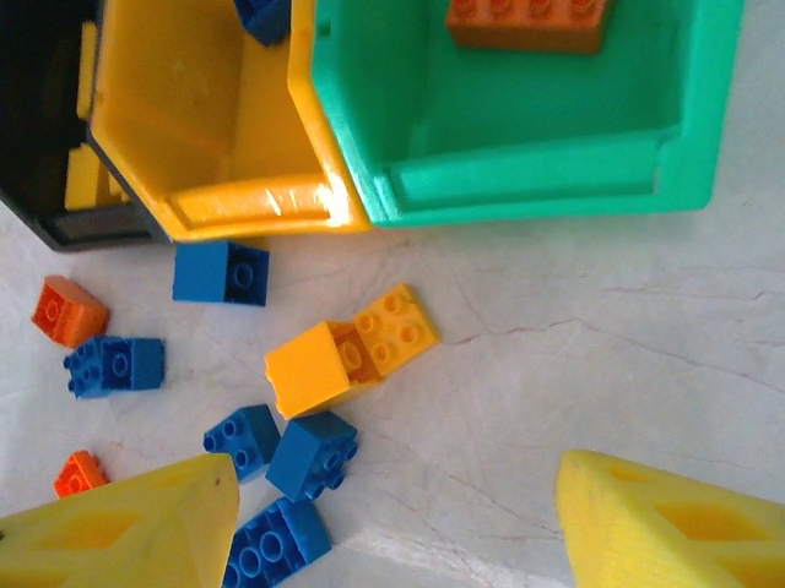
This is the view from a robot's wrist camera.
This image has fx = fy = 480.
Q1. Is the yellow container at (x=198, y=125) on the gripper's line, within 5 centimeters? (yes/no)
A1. no

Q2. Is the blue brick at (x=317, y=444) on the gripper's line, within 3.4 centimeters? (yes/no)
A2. no

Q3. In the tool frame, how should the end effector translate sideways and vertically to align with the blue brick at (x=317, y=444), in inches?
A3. 1.3 to the left; 3.0 down

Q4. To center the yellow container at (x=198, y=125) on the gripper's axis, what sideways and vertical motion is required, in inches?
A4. 4.1 to the left; 1.6 up

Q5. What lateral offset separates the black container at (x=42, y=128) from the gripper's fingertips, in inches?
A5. 8.6 to the left

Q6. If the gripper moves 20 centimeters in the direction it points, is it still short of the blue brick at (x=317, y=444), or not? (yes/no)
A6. no

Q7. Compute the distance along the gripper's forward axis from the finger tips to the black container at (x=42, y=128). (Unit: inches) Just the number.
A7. 9.7

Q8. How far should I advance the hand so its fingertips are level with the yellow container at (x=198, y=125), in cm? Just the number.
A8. 20.1

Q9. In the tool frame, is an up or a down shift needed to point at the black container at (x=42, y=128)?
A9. up

